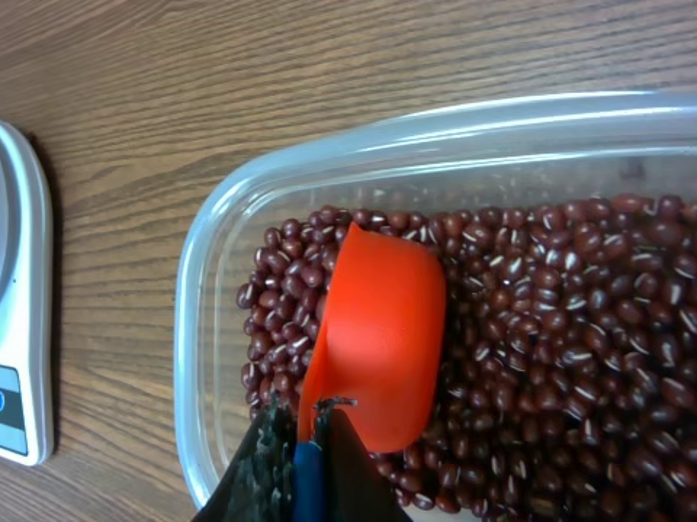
<question>Could you estimate how far the spot at pixel [249, 125] is from the camera?</question>
<answer>Roughly 219mm</answer>
<question>Depth reading at the spot at pixel [601, 54]?</question>
<answer>Roughly 155mm</answer>
<question>Work out how far the spot at pixel [583, 267] is from the spot at pixel [468, 94].</question>
<answer>Roughly 79mm</answer>
<question>How far back from the lens is the spot at pixel [113, 171]?</question>
<answer>Roughly 263mm</answer>
<question>Depth estimate for the spot at pixel [636, 332], please.</question>
<answer>Roughly 120mm</answer>
